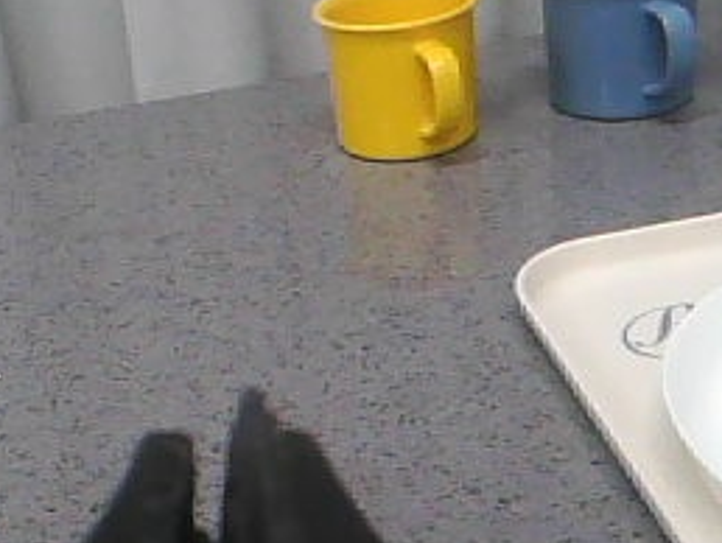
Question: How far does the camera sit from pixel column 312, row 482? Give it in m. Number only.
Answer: 0.108

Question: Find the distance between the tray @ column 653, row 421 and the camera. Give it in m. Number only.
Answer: 0.429

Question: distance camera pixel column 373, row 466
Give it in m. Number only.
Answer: 0.424

